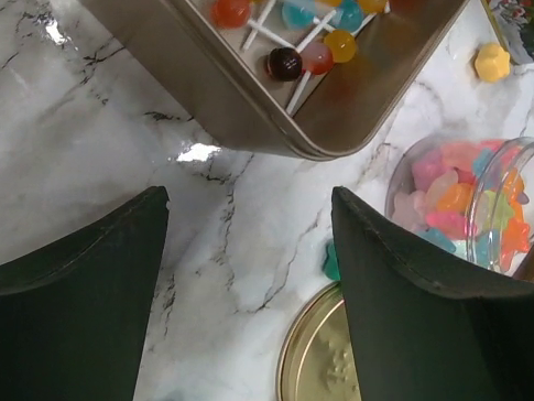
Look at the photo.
how much left or right till im lined up with the metal tin at (x=317, y=372)
(in centimetres) Probably 3.1 cm right.
